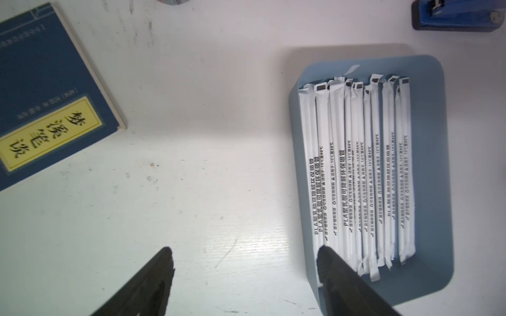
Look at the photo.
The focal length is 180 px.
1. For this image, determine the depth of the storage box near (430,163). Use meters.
approximately 0.229 m
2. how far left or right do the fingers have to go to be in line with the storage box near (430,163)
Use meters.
right by 0.233 m
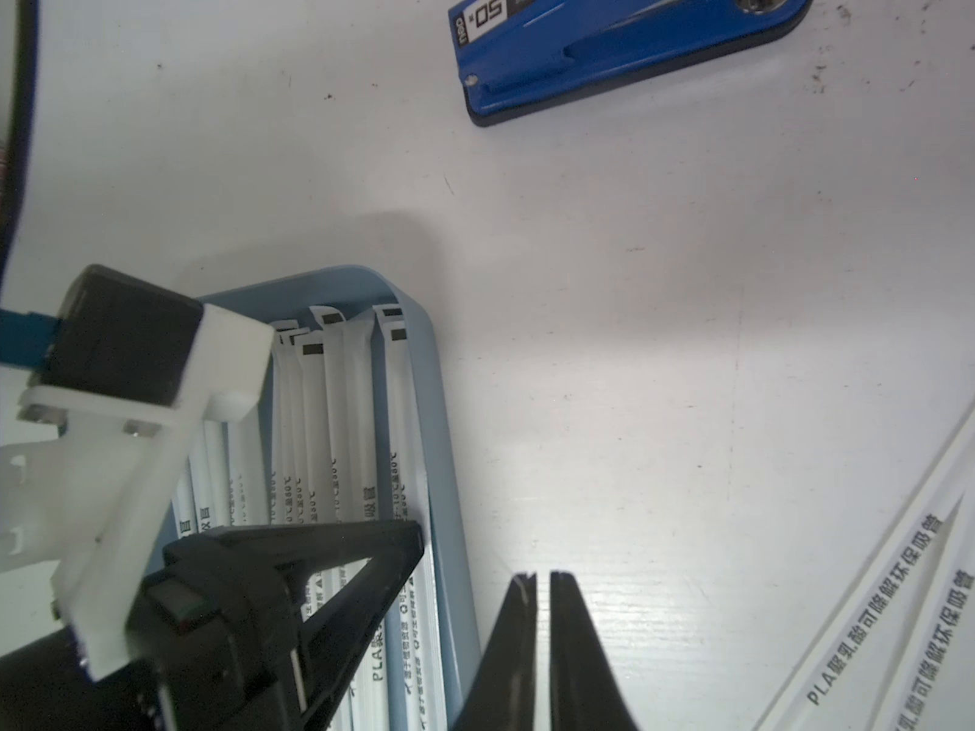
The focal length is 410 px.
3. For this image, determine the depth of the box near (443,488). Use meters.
approximately 0.194 m
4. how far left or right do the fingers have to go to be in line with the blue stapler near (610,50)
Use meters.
right by 0.033 m
